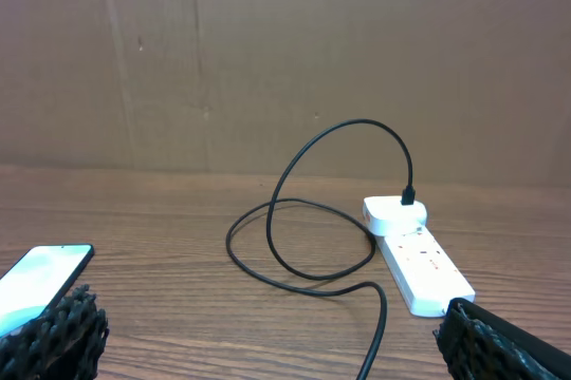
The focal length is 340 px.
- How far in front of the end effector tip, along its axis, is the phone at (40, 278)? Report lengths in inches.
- roughly 8.5 inches
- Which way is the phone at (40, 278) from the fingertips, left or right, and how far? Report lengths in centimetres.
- 25.5 centimetres to the left
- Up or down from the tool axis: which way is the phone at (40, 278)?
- down
